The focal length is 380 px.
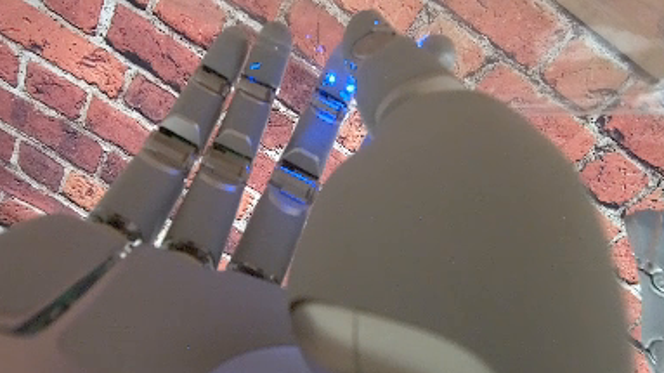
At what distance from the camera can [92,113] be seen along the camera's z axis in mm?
539

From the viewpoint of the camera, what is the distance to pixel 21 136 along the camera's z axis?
0.557 metres

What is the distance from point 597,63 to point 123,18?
597 mm

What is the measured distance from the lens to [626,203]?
1.971 feet

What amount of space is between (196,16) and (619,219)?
646 millimetres

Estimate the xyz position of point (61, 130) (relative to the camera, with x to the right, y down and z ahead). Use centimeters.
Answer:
(-42.5, -8.1, 55.2)

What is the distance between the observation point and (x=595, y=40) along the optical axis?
499 millimetres

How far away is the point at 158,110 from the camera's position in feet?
1.758

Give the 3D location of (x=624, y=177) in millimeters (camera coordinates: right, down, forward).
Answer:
(390, -12, 581)

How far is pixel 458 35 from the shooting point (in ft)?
1.612

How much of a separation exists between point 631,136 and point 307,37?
435mm

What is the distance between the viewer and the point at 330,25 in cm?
48.5

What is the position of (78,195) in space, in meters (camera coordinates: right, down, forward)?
(-0.435, 0.014, 0.609)

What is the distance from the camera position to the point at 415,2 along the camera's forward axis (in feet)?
1.556

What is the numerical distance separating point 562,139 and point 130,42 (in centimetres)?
59.0

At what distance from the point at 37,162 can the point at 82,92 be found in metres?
0.160

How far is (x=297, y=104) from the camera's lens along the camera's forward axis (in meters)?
0.532
